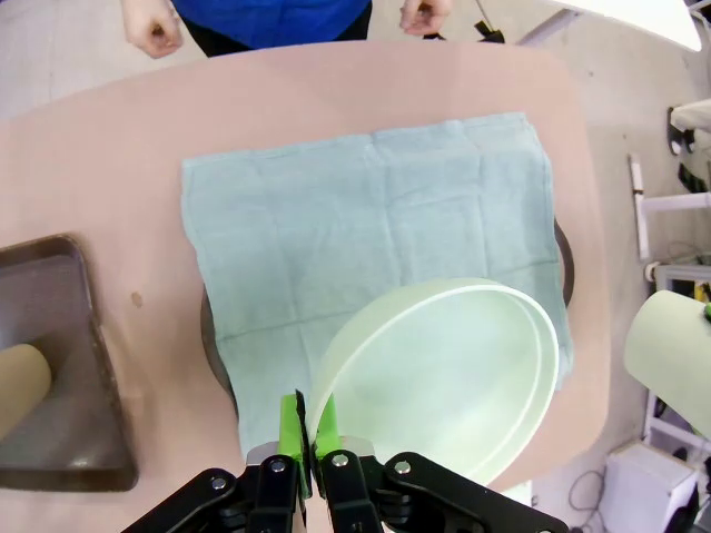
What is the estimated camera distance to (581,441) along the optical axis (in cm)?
50.6

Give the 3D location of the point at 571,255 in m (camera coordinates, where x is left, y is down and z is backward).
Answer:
(-0.265, -0.015, -0.449)

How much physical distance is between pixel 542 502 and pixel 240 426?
1866 mm

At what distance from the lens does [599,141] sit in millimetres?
1526

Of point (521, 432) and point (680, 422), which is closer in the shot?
point (521, 432)

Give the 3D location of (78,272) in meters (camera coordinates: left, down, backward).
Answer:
(0.289, 0.004, -0.353)

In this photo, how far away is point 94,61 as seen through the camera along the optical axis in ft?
3.60

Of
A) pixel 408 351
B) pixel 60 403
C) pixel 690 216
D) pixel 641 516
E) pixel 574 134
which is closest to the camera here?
pixel 408 351

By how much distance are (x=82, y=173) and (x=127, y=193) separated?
61 mm

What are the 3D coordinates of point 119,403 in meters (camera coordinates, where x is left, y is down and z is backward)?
(0.255, 0.147, -0.368)

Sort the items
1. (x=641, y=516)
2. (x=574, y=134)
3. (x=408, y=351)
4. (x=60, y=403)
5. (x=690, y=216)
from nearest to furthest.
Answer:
(x=408, y=351) < (x=60, y=403) < (x=574, y=134) < (x=641, y=516) < (x=690, y=216)

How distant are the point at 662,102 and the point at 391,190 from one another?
226.8 centimetres

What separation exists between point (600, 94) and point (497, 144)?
161.8cm

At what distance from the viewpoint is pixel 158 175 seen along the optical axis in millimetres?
372

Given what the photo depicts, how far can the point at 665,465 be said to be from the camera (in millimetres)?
1389

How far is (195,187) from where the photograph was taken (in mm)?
367

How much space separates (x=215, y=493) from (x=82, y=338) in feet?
1.21

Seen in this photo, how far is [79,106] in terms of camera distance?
346 millimetres

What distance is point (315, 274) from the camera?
15.82 inches

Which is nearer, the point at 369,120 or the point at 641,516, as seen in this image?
the point at 369,120

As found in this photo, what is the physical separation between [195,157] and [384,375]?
0.32 m

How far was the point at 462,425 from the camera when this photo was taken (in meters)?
0.18

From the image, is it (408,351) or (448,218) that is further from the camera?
(448,218)
